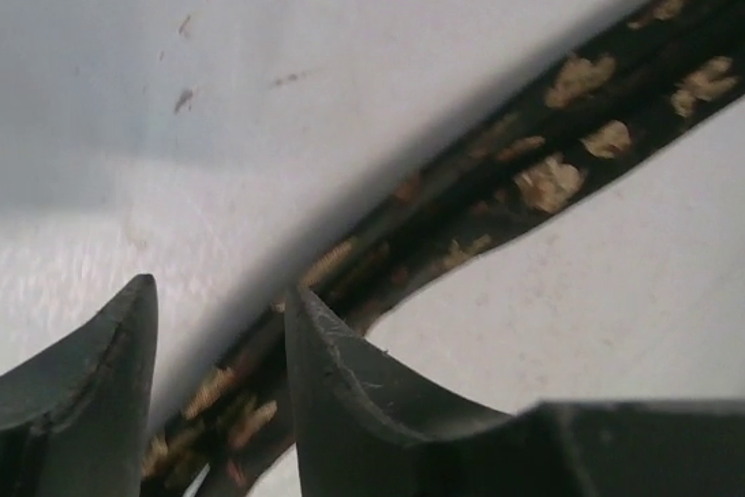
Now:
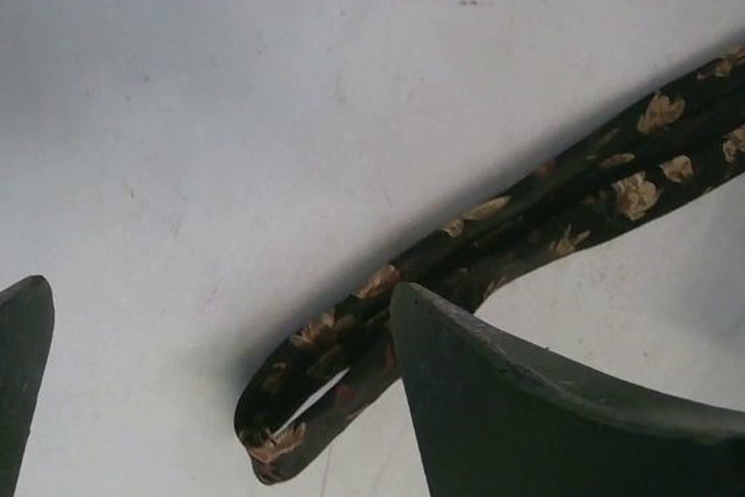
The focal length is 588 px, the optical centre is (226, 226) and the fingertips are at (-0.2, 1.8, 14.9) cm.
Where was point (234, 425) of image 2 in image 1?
out of view
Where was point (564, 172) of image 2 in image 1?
[436, 184]
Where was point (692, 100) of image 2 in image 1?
[625, 55]
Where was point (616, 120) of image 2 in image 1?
[506, 107]
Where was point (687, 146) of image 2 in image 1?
[619, 110]
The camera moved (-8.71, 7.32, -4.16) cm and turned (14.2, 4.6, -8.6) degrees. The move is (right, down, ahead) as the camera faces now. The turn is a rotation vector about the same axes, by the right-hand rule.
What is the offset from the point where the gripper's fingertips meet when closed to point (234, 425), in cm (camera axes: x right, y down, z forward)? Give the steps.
In image 1: out of view, so can't triangulate
Depth ≈ 21.4 cm
Right of the camera = (x - centre x) × depth / focal length = (234 - 226) × 21.4 / 588 = 0.3 cm
Down from the camera = (y - centre y) × depth / focal length = (425 - 226) × 21.4 / 588 = 7.2 cm
Offset = (right, down, depth) - fingertips = (0.3, 7.2, 21.4) - (-0.2, 1.8, 14.9) = (0.5, 5.4, 6.5) cm
Would closing now pinch that exact spot? no
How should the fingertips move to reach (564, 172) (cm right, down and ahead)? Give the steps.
In image 1: (436, 184)
Lens distortion: small
Corrected for the turn = (436, 184) rotated by (-14.2, -4.6, 8.6) degrees = (381, 358)
Disparity in y = 358 - 172 = 186 px
Pixels from centre = 358 - 226 = 132 px
Depth = (focal length × move down - pixels from centre × move ahead) / disparity = (588 × 7.32 - 132 × (-4.16)) / 186 = (4304.16 - (-549.12)) / 186 = 4853.28 / 186 = 26.1 cm
Right of the camera = (x - centre x) × depth / focal length = (564 - 226) × 26.1 / 588 = 15.0 cm
Down from the camera = (y - centre y) × depth / focal length = (172 - 226) × 26.1 / 588 = -2.4 cm
Offset = (right, down, depth) - fingertips = (15.0, -2.4, 26.1) - (-0.2, 1.8, 14.9) = (15.2, -4.2, 11.2) cm
Would closing now pinch that exact spot? no
